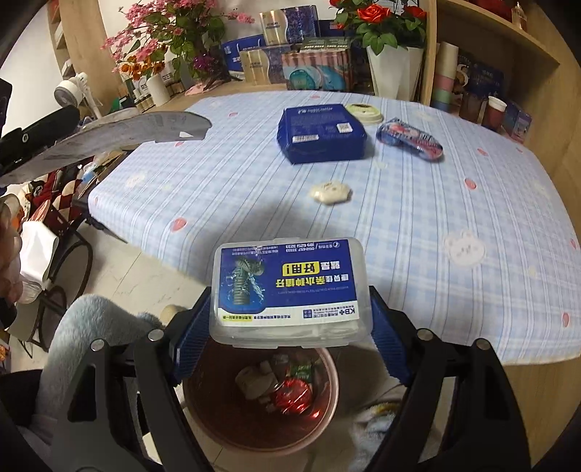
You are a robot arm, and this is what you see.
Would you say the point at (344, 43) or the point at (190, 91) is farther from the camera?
the point at (190, 91)
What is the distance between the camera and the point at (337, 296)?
9.8cm
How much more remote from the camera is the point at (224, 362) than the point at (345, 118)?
7.8cm
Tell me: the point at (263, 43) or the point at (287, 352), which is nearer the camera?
the point at (287, 352)
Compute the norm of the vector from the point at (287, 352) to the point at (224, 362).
18.0cm
